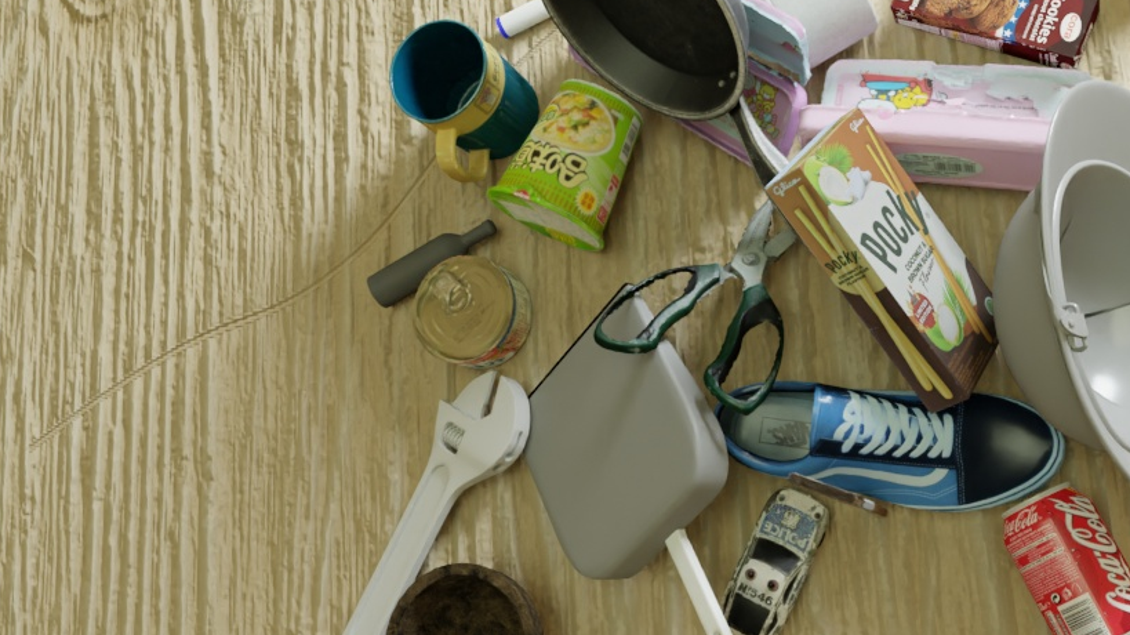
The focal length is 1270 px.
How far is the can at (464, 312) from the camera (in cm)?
100.0
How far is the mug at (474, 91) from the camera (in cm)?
100.4
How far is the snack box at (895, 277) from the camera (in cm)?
84.5
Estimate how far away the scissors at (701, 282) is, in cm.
91.2
